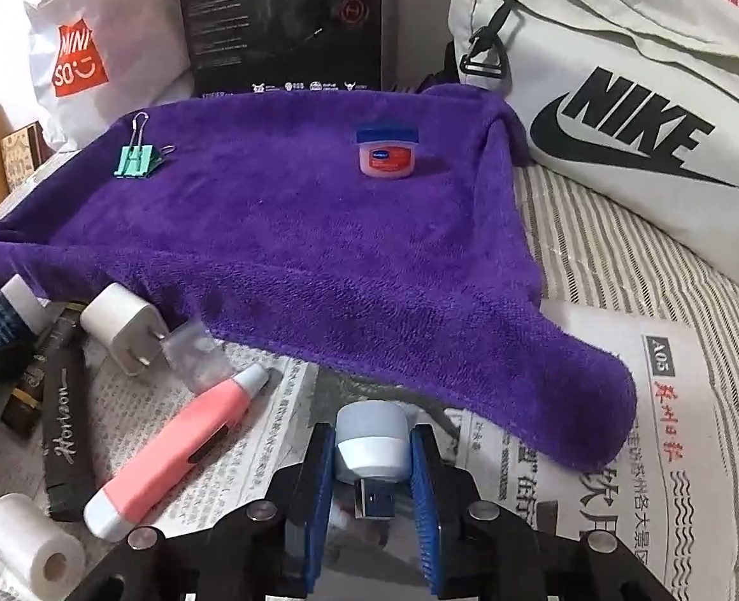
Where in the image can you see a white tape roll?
(34, 547)

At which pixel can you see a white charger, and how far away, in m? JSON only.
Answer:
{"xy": [126, 327], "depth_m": 0.133}

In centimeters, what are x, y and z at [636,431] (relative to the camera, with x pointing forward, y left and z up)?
(11.6, -10.1, -4.7)

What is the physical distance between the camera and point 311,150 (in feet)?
0.873

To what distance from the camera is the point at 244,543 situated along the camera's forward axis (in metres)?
0.060

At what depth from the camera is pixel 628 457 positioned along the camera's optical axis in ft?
0.363

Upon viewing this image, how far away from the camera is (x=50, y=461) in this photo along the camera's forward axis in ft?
0.333

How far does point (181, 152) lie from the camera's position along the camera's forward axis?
0.287 meters

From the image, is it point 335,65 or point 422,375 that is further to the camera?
point 335,65

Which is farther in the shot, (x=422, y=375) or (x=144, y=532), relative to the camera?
(x=422, y=375)

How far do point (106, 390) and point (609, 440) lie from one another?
198 millimetres

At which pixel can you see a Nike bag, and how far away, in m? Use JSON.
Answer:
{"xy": [671, 113], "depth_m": 0.160}

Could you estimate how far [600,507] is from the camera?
3.98 inches

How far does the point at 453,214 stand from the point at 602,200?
4.92 inches

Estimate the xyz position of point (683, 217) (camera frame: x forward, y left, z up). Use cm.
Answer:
(18.9, -20.3, 6.0)

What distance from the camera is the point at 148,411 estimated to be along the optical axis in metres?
0.133

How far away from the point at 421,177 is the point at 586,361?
16.4 centimetres

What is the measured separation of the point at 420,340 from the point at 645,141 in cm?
19.8

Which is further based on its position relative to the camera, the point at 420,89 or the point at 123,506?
the point at 420,89

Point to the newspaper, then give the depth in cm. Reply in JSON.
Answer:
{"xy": [670, 498], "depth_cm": 9.7}

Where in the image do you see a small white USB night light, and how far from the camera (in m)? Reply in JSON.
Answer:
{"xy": [371, 441], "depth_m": 0.102}

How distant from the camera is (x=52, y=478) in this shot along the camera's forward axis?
97 mm
